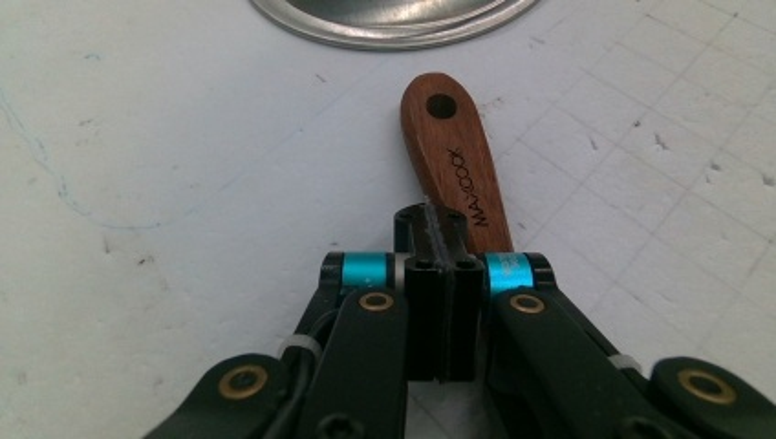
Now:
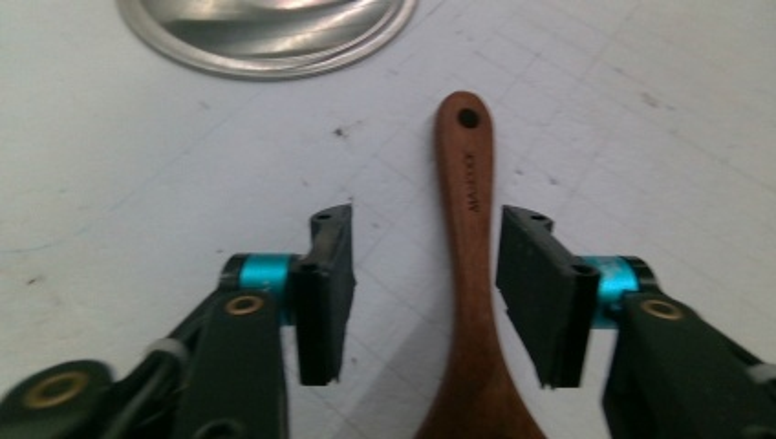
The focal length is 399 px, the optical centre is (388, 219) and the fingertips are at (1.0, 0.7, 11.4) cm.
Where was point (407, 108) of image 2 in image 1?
[558, 83]
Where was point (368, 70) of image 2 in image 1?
[508, 38]
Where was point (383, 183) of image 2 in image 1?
[530, 173]
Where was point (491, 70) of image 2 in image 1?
[669, 36]
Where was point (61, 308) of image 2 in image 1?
[168, 294]
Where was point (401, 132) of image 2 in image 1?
[552, 112]
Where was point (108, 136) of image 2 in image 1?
[222, 110]
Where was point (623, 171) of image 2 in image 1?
out of view
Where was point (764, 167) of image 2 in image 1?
out of view
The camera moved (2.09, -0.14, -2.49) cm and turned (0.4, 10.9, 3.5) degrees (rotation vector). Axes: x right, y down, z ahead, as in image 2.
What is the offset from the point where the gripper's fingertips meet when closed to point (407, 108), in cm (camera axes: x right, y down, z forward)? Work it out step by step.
Match in image 1: (558, 83)
Lens distortion: small
Without the rotation = (558, 83) rotated by (-0.4, -10.9, -3.5) degrees = (466, 86)
Parallax in x = 466 - 407 = 59 px
Pixels from centre = 466 - 388 = 78 px
Depth = (focal length * move right - pixels from centre * move ahead) / parallax = (399 * 2.09 - 78 * (-2.49)) / 59 = (833.91 - (-194.22)) / 59 = 1028.13 / 59 = 17.4 cm
Right of the camera = (x - centre x) * depth / focal length = (407 - 388) * 17.4 / 399 = 0.8 cm
Down from the camera = (y - centre y) * depth / focal length = (108 - 219) * 17.4 / 399 = -4.8 cm
Offset = (right, down, depth) - fingertips = (0.8, -4.8, 17.4) - (1.0, 0.7, 11.4) = (-0.2, -5.5, 6.0) cm
Between the fingers? no
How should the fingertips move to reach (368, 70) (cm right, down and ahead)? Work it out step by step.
Match in image 1: (508, 38)
Lens distortion: small
Without the rotation = (508, 38) rotated by (-0.4, -10.9, -3.5) degrees = (418, 43)
Parallax in x = 418 - 368 = 50 px
Pixels from centre = 418 - 388 = 30 px
Depth = (focal length * move right - pixels from centre * move ahead) / parallax = (399 * 2.09 - 30 * (-2.49)) / 50 = (833.91 - (-74.7)) / 50 = 908.61 / 50 = 18.2 cm
Right of the camera = (x - centre x) * depth / focal length = (368 - 388) * 18.2 / 399 = -0.9 cm
Down from the camera = (y - centre y) * depth / focal length = (70 - 219) * 18.2 / 399 = -6.8 cm
Offset = (right, down, depth) - fingertips = (-0.9, -6.8, 18.2) - (1.0, 0.7, 11.4) = (-1.9, -7.5, 6.8) cm
Between the fingers? no
